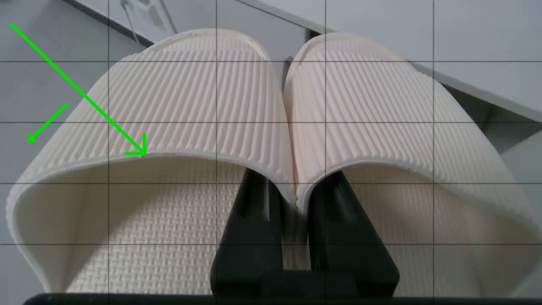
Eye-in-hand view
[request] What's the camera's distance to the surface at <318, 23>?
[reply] 0.360 meters.
